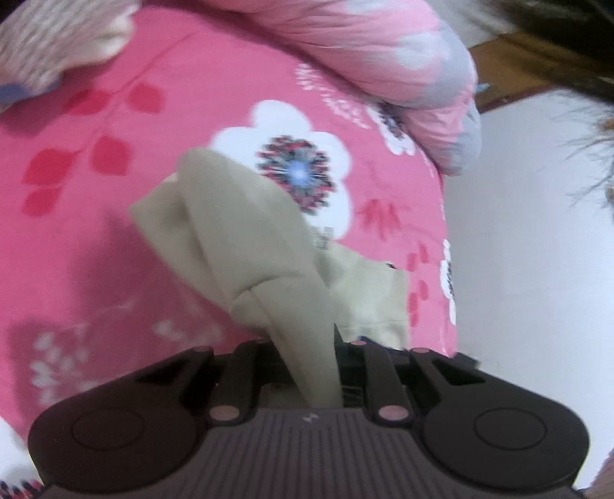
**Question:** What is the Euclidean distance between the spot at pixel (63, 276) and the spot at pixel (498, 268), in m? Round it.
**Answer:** As the crow flies, the spot at pixel (63, 276) to the spot at pixel (498, 268) is 1.30 m.

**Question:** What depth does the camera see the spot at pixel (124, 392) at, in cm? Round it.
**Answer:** The spot at pixel (124, 392) has a depth from the camera of 6 cm.

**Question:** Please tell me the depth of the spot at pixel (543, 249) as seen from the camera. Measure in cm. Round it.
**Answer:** The spot at pixel (543, 249) lies at roughly 87 cm from the camera.

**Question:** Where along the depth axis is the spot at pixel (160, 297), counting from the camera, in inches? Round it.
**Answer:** In camera coordinates, the spot at pixel (160, 297) has a depth of 9 in.

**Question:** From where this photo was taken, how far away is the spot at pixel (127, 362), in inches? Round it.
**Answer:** The spot at pixel (127, 362) appears at a camera distance of 8 in.

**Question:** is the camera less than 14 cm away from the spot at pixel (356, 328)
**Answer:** No.

